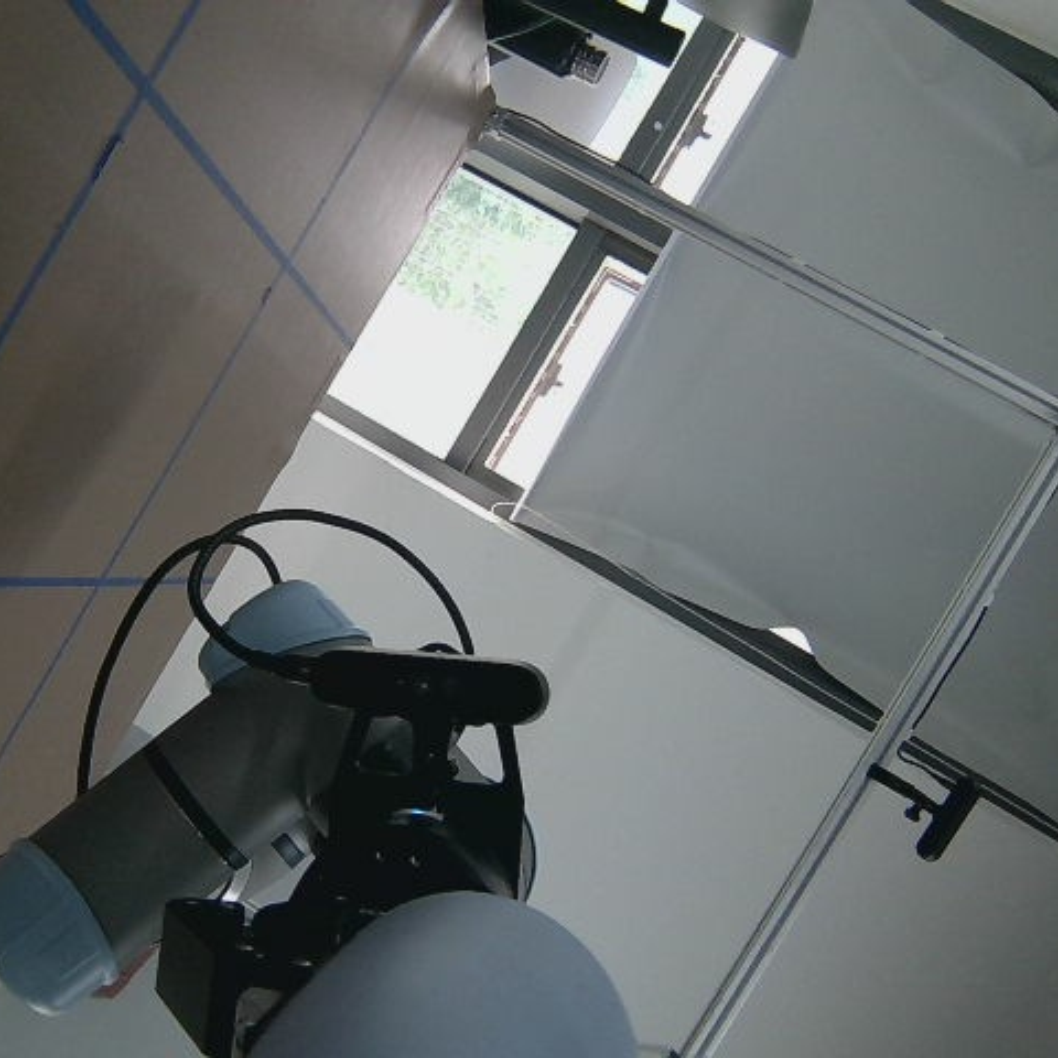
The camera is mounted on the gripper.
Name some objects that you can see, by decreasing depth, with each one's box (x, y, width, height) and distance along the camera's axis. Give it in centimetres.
1. silver metal frame: [447, 220, 210, 278], 273.3 cm
2. black clamp: [868, 765, 113, 97], 130.5 cm

